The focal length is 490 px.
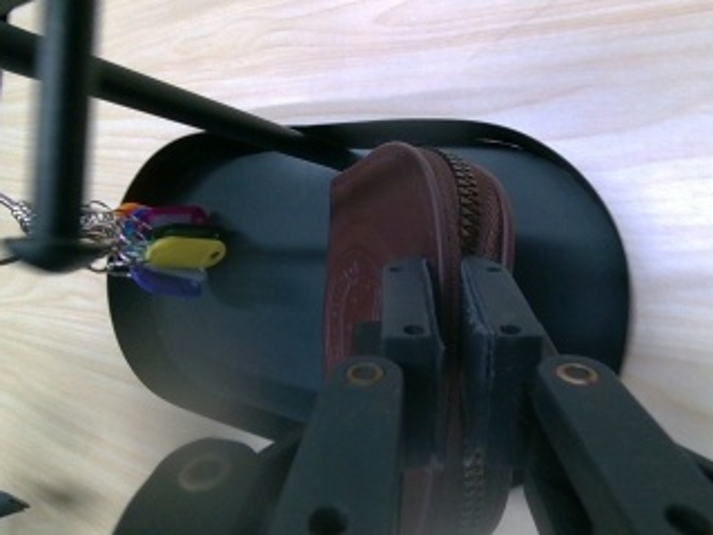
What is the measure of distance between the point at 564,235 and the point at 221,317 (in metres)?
0.203

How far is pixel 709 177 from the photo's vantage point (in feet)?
0.550

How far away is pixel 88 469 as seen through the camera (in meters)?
0.368

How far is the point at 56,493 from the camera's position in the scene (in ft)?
1.274

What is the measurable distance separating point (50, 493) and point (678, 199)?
0.466 metres

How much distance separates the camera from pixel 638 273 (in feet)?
0.588

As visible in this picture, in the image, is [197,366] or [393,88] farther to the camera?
[197,366]

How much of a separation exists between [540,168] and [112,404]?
32.6 centimetres

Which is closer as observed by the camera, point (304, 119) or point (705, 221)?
point (705, 221)

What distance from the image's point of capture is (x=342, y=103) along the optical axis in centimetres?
26.2

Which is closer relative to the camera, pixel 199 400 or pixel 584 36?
pixel 584 36

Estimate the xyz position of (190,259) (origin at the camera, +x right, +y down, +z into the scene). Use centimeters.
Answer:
(-9.3, -0.4, 28.1)

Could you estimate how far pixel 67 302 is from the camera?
1.293ft

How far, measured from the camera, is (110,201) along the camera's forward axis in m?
0.371

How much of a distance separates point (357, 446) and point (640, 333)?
0.164m

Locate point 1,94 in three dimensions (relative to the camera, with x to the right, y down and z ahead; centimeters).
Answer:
(-32.5, -15.9, 47.1)

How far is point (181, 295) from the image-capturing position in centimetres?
28.3

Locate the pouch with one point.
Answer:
[399, 224]
